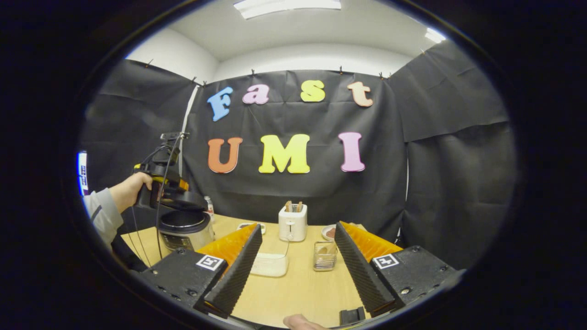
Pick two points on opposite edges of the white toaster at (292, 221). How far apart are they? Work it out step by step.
Physical size: about 12.8 cm
Endpoints: (278, 221), (307, 221)
Size in the image = 307 - 278 = 29 px
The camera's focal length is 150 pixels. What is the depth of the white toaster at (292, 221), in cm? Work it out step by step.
Distance from the camera = focal length * physical size / size in the image = 150 * 12.8 / 29 = 66.2 cm
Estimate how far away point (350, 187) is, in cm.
94.3
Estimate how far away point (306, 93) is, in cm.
105.8
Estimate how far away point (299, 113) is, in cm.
104.2
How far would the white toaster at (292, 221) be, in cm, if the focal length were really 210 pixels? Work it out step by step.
Distance from the camera = focal length * physical size / size in the image = 210 * 12.8 / 29 = 92.7 cm
